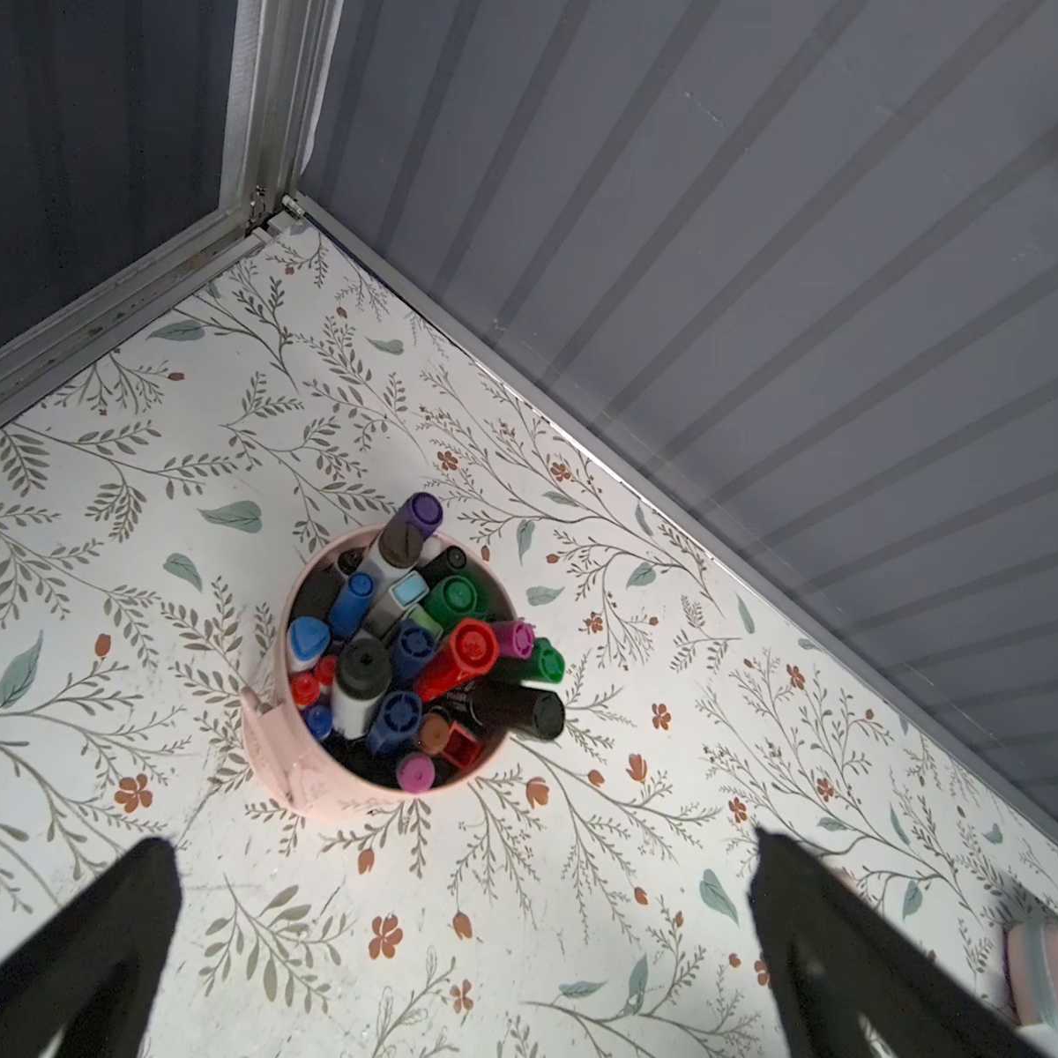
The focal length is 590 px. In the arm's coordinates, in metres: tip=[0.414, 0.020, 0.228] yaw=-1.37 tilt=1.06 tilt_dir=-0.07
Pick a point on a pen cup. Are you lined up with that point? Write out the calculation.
Pen cup: at (287, 751)
Spot straight below the gripper: (250, 886)
Gap right in the picture ≈ -0.008 m (measured in the arm's xy plane; from this camera angle, the point appears right of the landing spot)
Gap up in the picture ≈ 0.036 m
Picture right, in the arm's axes = (cos(yaw), sin(yaw)) = (cos(-1.37), sin(-1.37)) = (0.199, -0.980)
Picture up, in the arm's axes = (-sin(yaw), cos(yaw)) = (0.980, 0.199)
Move = gap right × picture right + gap up × picture up = -0.008 × (0.199, -0.980) + 0.036 × (0.980, 0.199) = (0.034, 0.015) m
Target = tip + move = (0.414, 0.020) + (0.034, 0.015) = (0.448, 0.035) m
Length of the move = √(0.034² + 0.015²) = 0.037 m
Lined up (within 0.02 m)? 0.037 ≥ 0.02, so no
